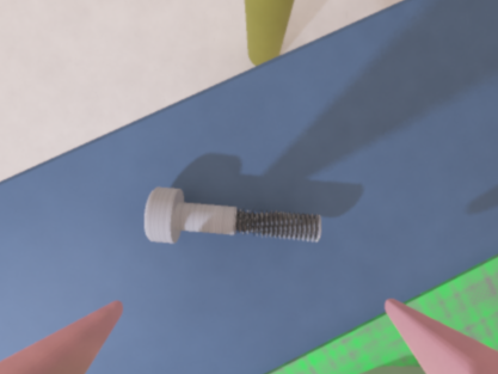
lateral/vertical alignment correction for the bolt
A) left: 0.5 in; down: 1.1 in B) left: 0.5 in; up: 1.1 in
B
So how far away from us is the bolt in this picture?
A) 4.7 in B) 2.7 in C) 1.5 in
A
Where is pixel (497, 302) left-right relative to the gripper fingers, and how far?
A) left: 4.5 in B) right: 4.5 in
B
